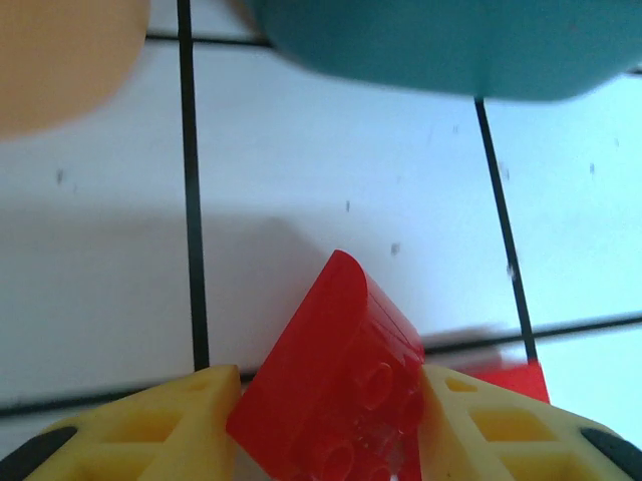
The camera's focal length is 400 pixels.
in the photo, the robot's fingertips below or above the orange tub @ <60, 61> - Below.
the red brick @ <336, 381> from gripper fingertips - 0.8 in.
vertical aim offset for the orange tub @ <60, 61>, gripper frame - Up: 2.7 in.
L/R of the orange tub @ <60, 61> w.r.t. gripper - Left.
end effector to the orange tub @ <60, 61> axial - 1.7 in.
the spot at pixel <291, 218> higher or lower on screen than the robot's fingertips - Higher.
